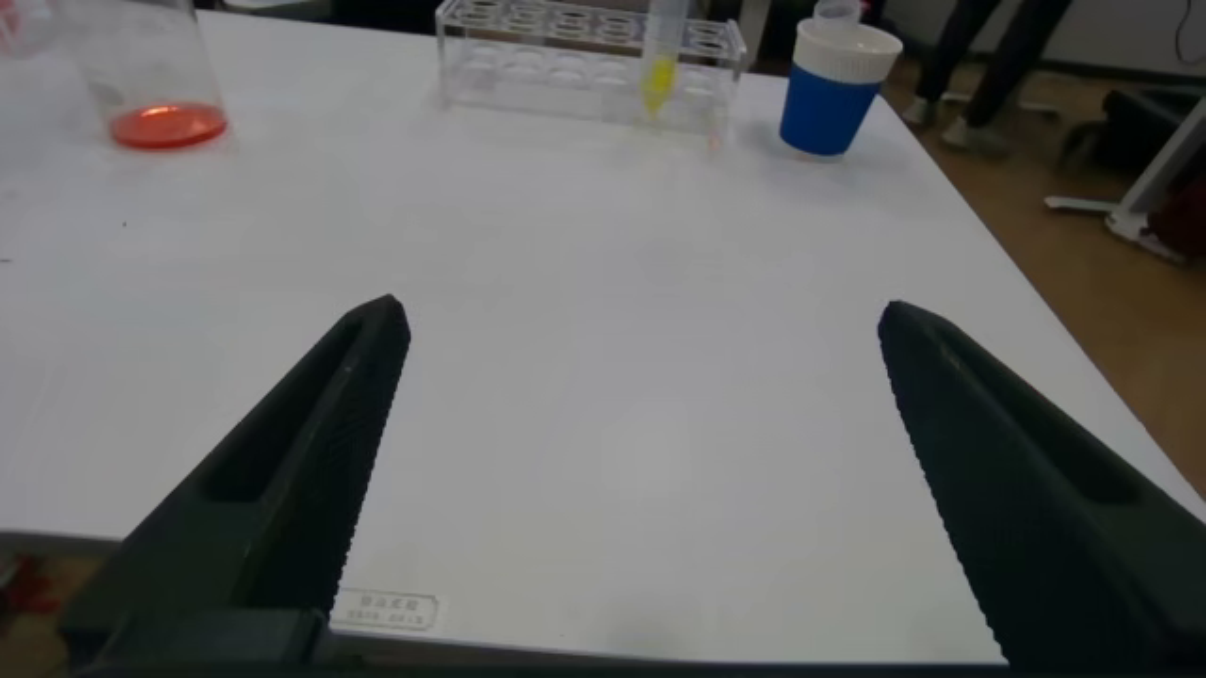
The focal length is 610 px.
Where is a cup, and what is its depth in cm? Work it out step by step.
Position in the image: (843, 57)
Endpoints: (790, 82), (873, 96)
Size in pixels = sqrt((873 - 790)**2 + (96 - 82)**2) = 84 px
Real size ~ 6.2 cm
Distance = focal length * real size / size in pixels = 610 * 6.2 / 84 = 45.0 cm
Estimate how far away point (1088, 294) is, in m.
1.72
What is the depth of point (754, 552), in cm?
23.9
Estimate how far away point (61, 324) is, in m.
0.29
